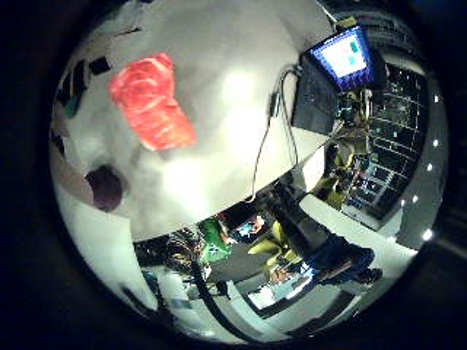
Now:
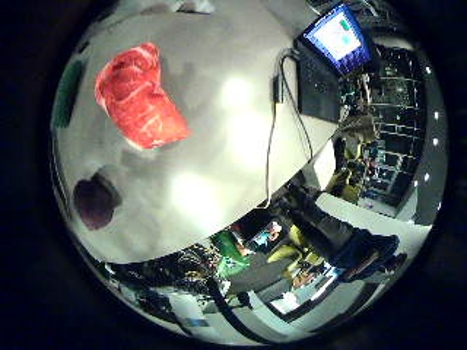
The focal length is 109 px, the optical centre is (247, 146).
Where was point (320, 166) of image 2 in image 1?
[308, 170]
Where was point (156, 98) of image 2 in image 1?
[170, 109]
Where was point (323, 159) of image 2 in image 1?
[312, 163]
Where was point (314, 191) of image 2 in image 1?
[300, 192]
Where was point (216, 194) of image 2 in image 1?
[210, 187]
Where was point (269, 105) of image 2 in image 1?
[264, 117]
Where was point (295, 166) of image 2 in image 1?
[283, 168]
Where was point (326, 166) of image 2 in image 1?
[314, 170]
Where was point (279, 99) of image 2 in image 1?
[274, 113]
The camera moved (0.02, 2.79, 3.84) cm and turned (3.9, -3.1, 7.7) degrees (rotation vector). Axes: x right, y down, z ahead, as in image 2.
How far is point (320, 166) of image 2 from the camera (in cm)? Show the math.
Same point in image 1: (308, 170)
Lens distortion: too large to triangulate
Depth ≈ 108.8 cm
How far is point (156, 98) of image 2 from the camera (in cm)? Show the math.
Same point in image 1: (170, 109)
Lens distortion: too large to triangulate
Depth ≈ 9.3 cm
